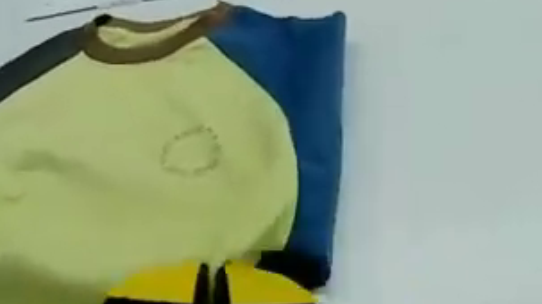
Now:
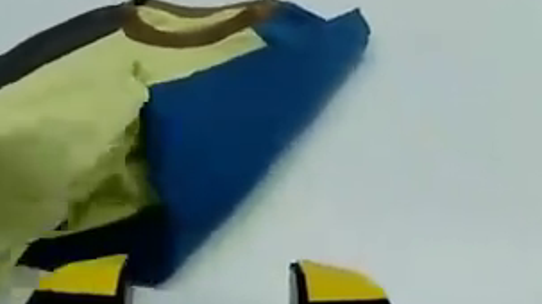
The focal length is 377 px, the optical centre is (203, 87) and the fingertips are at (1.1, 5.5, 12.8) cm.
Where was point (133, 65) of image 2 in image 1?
[95, 85]
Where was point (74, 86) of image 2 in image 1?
[40, 112]
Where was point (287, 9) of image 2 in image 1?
[239, 13]
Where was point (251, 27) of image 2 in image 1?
[204, 35]
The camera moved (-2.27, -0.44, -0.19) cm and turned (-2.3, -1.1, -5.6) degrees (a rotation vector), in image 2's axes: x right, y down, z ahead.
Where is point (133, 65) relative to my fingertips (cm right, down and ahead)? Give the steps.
In image 1: (95, 85)
Lens distortion: too large to triangulate
Depth ≈ 26.9 cm
Right of the camera = (x − centre x) × depth ÷ focal length = (133 − 203) × 26.9 ÷ 377 = -5.0 cm
Down from the camera = (y − centre y) × depth ÷ focal length = (65 − 87) × 26.9 ÷ 377 = -1.6 cm
From the fingertips = (right, down, depth) − fingertips = (-5.0, -1.6, 26.9) − (1.1, 5.5, 12.8) = (-6.1, -7.1, 14.1) cm
Would the fingertips close on that exact spot? no
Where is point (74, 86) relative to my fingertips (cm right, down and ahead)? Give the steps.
In image 1: (40, 112)
Lens distortion: too large to triangulate
Depth ≈ 26.9 cm
Right of the camera ≈ -9.6 cm
Down from the camera ≈ 0.0 cm
From the fingertips = (right, down, depth) − fingertips = (-9.6, 0.0, 26.9) − (1.1, 5.5, 12.8) = (-10.7, -5.5, 14.1) cm
Would the fingertips close on that exact spot? no
